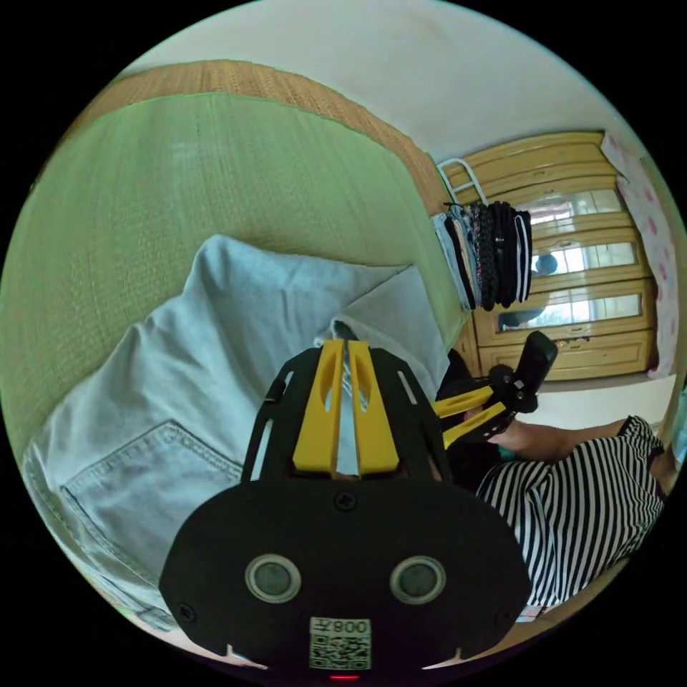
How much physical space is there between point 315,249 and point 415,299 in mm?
303

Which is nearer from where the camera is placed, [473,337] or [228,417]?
[228,417]

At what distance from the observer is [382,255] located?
1.515 ft

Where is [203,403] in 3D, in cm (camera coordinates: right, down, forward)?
(-17.8, 6.7, 20.8)

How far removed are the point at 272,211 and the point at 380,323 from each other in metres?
0.285

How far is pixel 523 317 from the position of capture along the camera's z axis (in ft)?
4.908

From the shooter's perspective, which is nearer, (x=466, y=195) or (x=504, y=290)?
(x=504, y=290)

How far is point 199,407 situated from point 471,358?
91.57 inches

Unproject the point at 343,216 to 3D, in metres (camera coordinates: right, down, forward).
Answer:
(-0.008, -0.290, 0.383)

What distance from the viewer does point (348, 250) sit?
38.6 cm

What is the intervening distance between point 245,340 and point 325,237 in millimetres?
245

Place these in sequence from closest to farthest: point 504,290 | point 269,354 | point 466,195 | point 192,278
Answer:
point 192,278
point 269,354
point 504,290
point 466,195

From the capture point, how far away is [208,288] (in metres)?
0.209

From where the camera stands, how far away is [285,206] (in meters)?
0.291

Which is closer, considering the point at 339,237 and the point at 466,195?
the point at 339,237

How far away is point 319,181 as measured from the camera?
344 mm

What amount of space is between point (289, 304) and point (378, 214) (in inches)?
15.83

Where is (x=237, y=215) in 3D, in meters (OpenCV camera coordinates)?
(-0.162, -0.199, 0.234)

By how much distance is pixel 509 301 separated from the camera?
759 mm

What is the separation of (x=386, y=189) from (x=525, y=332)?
191.6 centimetres

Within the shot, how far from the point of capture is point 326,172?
360mm

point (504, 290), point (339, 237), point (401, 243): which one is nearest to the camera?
point (339, 237)

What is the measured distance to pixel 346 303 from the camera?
0.344m
